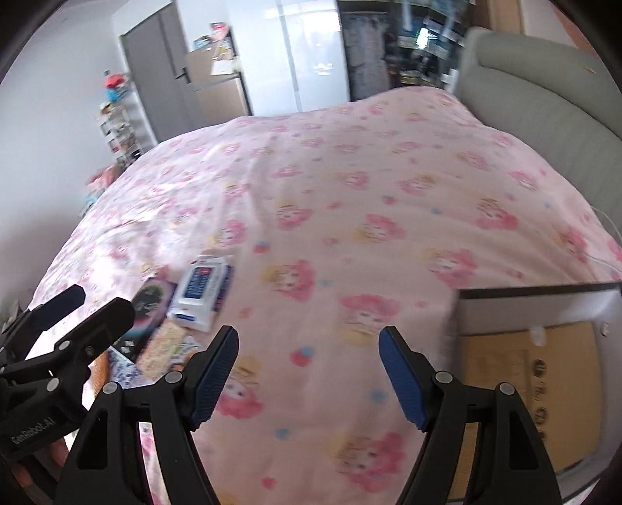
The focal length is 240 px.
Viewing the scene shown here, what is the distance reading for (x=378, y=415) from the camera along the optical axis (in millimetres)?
244

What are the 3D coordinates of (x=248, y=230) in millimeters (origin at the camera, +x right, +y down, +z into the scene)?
(-132, -79, 522)

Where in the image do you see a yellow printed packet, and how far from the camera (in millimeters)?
(163, 348), 342 millimeters

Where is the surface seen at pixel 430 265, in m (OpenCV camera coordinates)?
(0.202, 0.000, 0.358)

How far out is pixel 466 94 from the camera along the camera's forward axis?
2.299ft

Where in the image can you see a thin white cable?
(612, 219)

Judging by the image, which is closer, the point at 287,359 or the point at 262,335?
the point at 287,359

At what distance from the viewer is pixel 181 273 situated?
0.47 metres

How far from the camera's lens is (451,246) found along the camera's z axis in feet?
1.18

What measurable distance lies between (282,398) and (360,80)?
1958mm

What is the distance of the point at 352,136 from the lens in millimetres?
771

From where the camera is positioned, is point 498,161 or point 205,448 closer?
point 205,448

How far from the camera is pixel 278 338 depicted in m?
0.35

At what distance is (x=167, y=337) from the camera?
0.36 meters

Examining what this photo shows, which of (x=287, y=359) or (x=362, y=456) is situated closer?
(x=362, y=456)

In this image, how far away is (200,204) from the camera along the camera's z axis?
0.62 m

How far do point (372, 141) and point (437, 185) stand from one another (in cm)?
36.1

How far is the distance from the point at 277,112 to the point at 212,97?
620 mm

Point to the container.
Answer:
[537, 307]

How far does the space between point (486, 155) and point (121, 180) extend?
1.59 metres
